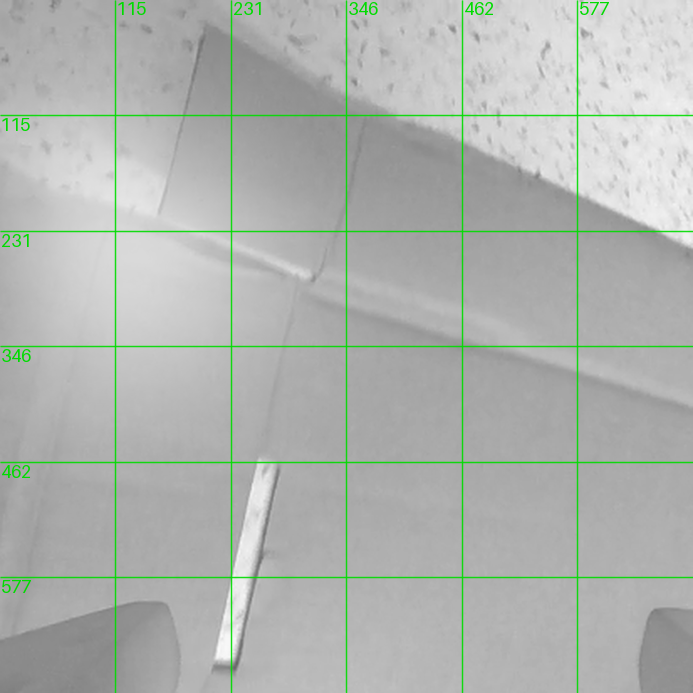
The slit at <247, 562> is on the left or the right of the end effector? To line up with the slit at <247, 562>, the gripper must shift left.
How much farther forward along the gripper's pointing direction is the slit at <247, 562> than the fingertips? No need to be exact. The forward offset of the slit at <247, 562> from the gripper's fingertips along the gripper's pointing direction is 0.07 metres.
